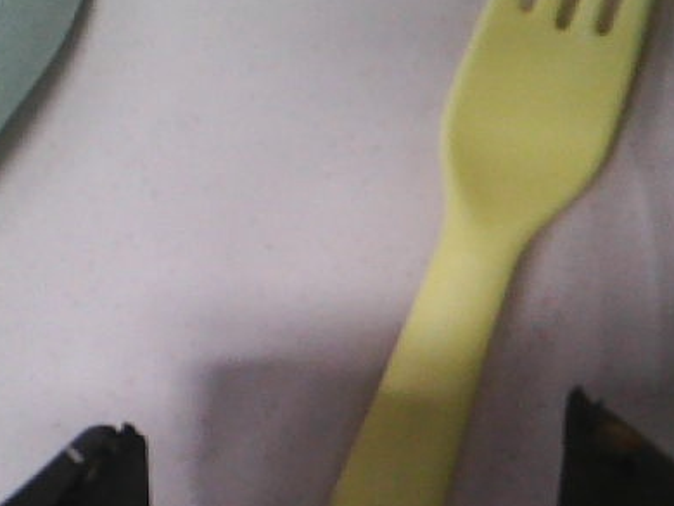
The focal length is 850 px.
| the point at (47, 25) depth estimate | 14.6 centimetres. |
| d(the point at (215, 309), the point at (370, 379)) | 2.9 centimetres. |
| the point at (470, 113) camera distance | 13.5 centimetres. |
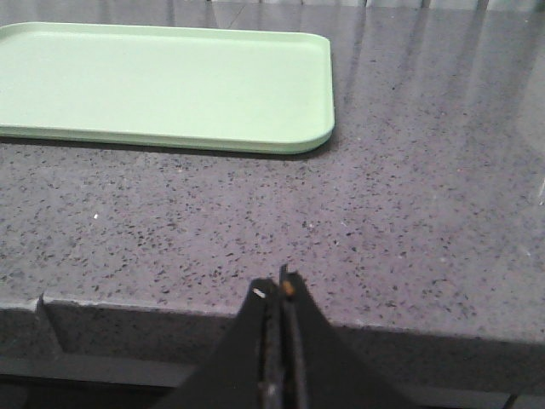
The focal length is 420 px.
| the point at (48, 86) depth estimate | 36.6 centimetres. |
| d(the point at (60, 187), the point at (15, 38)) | 33.8 centimetres. |
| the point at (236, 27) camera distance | 56.2 centimetres. |
